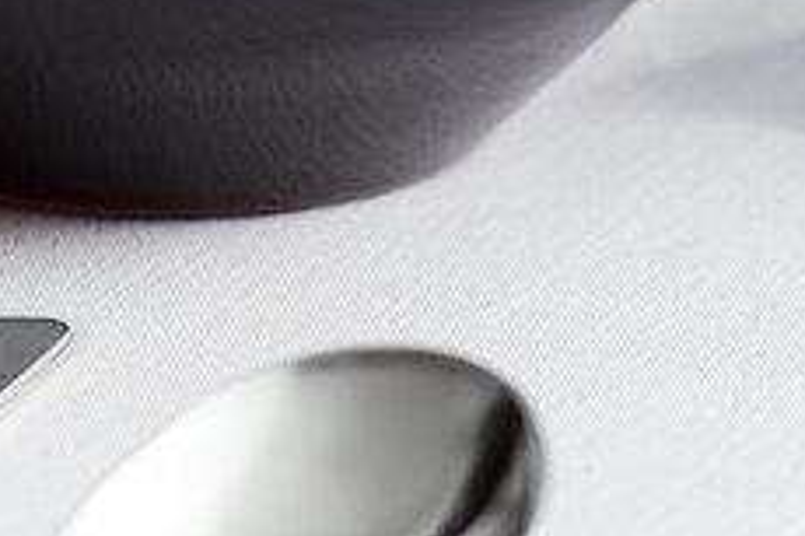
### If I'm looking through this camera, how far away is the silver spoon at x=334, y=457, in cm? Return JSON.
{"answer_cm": 40.1}

